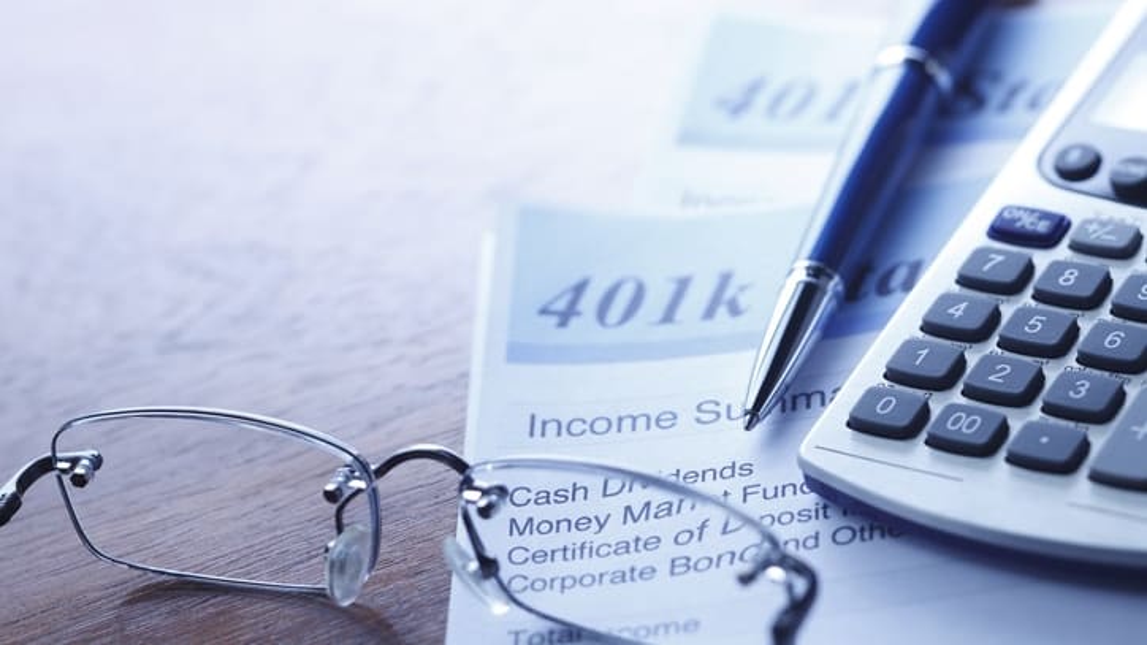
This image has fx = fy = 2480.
Of the eyeglass nose pad at (347, 564) and the eyeglass lens at (208, 496), the object with the longer maximum extent is the eyeglass lens.
Lengthwise, the calculator button at (1028, 227) comes in at around 1.3 cm.
The blue pen barrel at (872, 165) is approximately 1.2 cm in width.
